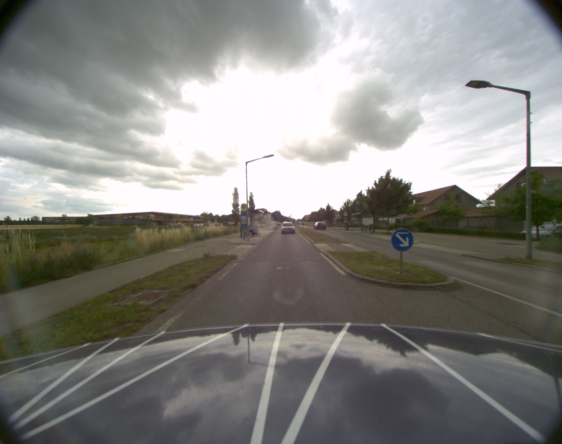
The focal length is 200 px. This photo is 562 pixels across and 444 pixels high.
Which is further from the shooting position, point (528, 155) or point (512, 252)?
point (512, 252)

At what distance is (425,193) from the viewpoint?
182 ft

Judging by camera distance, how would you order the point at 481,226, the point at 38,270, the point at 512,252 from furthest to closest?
the point at 481,226, the point at 512,252, the point at 38,270

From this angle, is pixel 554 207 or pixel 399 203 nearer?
pixel 554 207

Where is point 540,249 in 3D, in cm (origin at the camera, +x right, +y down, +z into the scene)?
(1213, 118, 926)

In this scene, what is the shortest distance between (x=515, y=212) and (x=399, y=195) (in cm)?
833

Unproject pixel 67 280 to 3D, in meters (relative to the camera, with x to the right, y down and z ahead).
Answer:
(-6.74, 1.76, 6.18)

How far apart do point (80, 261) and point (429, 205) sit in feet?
193

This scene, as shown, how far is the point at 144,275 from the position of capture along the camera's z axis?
6561 mm

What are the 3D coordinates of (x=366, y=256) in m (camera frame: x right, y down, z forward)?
(3.69, 1.41, 8.62)

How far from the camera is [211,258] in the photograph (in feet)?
29.5

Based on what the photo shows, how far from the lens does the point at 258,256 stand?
9570mm

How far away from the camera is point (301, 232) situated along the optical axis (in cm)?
2655

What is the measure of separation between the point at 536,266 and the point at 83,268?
52.1 ft

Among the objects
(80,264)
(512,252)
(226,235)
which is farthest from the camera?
(226,235)

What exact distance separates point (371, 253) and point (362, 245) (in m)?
3.92

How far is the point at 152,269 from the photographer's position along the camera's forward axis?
737 centimetres

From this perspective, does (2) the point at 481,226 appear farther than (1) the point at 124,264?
Yes

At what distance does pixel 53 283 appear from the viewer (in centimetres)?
601

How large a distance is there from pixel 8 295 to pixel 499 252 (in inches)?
728

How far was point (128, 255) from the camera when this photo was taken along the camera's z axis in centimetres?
950

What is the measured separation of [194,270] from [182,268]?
0.57 m

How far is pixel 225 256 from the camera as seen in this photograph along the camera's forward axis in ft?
31.3
